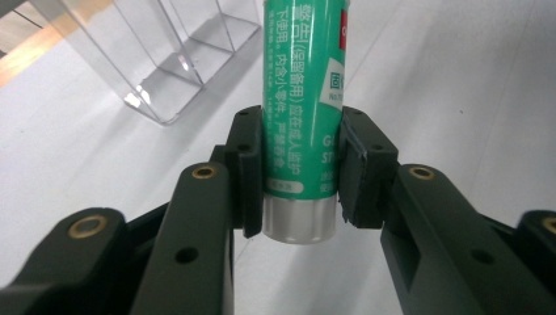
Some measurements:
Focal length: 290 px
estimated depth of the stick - 3.7 inches
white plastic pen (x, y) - No white plastic pen in view
